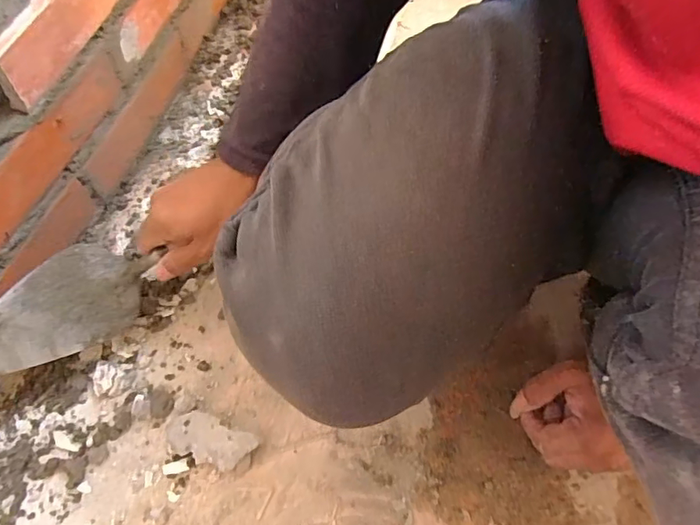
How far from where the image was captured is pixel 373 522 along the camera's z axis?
41.8 cm

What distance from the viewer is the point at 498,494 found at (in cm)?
43.7

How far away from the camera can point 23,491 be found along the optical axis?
16.32 inches

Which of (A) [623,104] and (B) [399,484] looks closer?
(A) [623,104]

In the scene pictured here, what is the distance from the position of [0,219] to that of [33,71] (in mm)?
133

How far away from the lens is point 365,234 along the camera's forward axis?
0.23 m

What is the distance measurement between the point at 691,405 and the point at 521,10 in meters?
0.23

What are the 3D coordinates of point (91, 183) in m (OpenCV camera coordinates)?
(-0.281, -0.086, 0.533)

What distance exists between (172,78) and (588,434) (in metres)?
0.61

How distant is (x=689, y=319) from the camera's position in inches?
6.95

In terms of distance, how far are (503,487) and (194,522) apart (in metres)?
0.27

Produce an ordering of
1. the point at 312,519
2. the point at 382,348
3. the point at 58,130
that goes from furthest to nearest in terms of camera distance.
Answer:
the point at 58,130 → the point at 312,519 → the point at 382,348

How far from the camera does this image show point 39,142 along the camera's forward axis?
453 millimetres

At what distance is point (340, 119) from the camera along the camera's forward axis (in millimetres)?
262

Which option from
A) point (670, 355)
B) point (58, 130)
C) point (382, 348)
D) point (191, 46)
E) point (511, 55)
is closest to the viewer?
point (670, 355)

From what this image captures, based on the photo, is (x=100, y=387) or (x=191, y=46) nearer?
(x=100, y=387)

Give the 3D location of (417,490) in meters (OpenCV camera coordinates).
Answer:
(0.058, 0.198, 0.432)

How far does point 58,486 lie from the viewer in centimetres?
41.6

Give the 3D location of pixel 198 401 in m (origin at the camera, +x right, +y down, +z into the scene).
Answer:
(-0.141, 0.128, 0.455)

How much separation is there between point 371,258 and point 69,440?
37.1 cm

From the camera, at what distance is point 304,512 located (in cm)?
41.9

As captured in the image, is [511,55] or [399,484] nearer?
[511,55]

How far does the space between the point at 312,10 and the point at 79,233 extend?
0.37 metres
